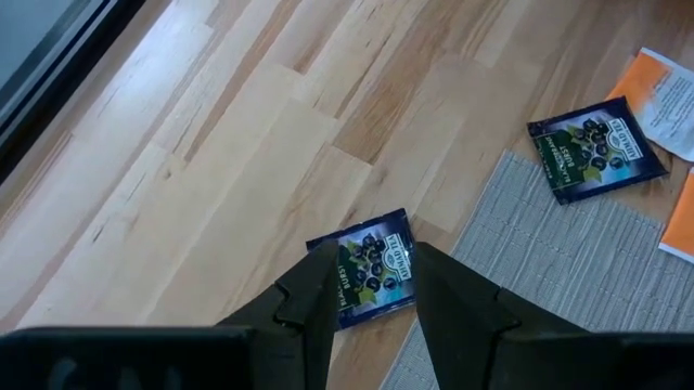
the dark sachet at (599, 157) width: 7.3 cm
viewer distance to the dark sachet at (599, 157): 24.9 cm
